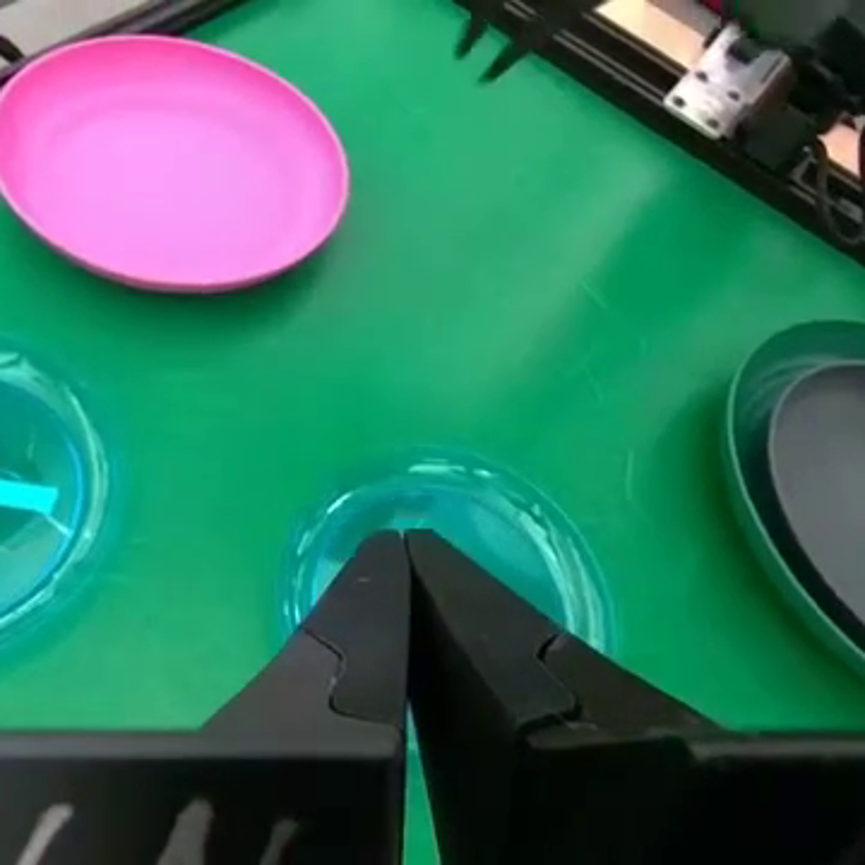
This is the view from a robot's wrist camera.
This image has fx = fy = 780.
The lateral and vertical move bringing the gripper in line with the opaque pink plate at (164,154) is 10.5 cm to the left and 5.8 cm up.
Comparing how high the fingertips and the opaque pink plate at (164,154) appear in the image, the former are lower.
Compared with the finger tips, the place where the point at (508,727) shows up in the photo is lower.
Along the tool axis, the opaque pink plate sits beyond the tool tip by 39.0 cm.
